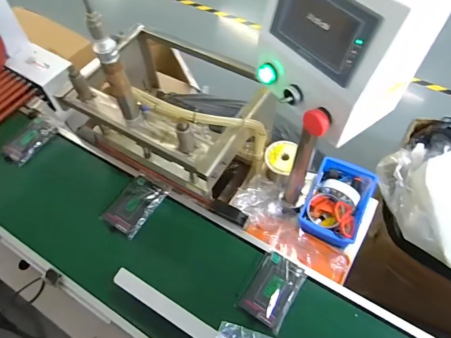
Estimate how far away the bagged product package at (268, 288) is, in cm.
68.2
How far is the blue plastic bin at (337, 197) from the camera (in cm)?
82.7
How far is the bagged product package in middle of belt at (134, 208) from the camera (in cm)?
79.8
